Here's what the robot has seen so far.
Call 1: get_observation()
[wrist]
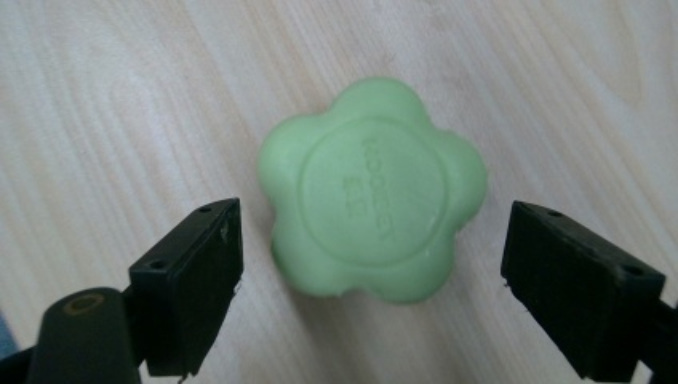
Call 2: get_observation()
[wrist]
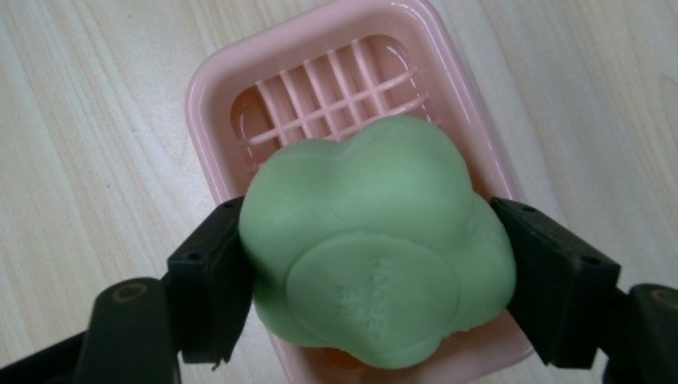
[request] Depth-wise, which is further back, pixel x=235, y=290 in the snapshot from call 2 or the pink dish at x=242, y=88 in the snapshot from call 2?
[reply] The pink dish at x=242, y=88 in the snapshot from call 2.
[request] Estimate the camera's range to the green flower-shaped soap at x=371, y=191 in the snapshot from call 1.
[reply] About 8.8 centimetres.
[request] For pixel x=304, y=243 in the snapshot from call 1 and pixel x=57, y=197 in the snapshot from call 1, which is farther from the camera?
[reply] Pixel x=57, y=197 in the snapshot from call 1.
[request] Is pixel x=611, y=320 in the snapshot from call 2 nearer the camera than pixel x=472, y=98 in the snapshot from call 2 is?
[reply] Yes.
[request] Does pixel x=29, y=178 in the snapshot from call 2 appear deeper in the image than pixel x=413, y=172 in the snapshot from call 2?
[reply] Yes.
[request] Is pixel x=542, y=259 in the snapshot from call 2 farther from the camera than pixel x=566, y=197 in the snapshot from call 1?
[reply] No.
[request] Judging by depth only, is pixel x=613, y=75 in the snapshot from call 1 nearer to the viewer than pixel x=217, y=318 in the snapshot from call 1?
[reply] No.
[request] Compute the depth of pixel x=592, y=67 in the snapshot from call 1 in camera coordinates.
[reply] About 12.6 centimetres.
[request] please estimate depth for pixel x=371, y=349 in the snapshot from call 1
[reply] About 12.5 centimetres.
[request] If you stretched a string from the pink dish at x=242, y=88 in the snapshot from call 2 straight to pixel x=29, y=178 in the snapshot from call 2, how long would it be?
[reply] About 11.0 centimetres.
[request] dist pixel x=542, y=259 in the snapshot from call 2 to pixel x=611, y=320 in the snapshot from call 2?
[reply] About 1.5 centimetres.
